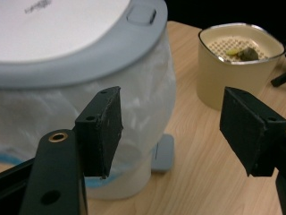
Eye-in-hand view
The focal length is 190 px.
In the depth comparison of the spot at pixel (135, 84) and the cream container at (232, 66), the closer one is the spot at pixel (135, 84).
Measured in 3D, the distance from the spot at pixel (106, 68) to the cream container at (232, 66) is 10.5 in.
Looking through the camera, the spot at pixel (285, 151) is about 2.7 in away.
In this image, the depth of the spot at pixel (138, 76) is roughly 5.5 in.
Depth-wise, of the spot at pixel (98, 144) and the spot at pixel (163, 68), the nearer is the spot at pixel (98, 144).
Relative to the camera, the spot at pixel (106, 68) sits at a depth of 4.9 in.
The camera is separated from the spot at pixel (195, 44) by 24.1 in.
